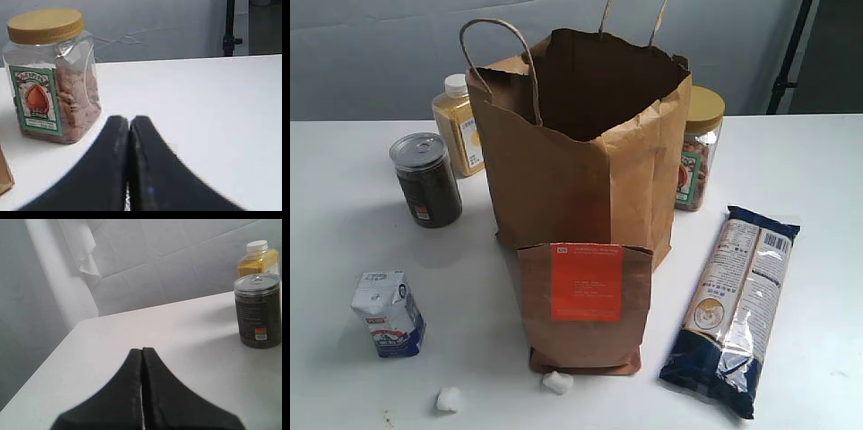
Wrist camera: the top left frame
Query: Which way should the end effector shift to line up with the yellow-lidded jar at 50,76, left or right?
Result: That's left.
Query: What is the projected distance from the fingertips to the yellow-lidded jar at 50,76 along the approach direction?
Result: 0.329 m from the fingertips.
